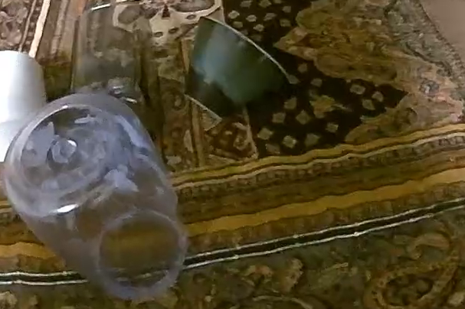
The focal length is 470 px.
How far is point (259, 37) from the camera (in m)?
0.380
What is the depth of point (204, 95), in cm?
31.3
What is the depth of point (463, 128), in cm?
31.5
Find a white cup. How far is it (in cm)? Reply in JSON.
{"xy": [2, 87], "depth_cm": 30.1}
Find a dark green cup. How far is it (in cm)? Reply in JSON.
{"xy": [232, 69], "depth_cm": 30.1}
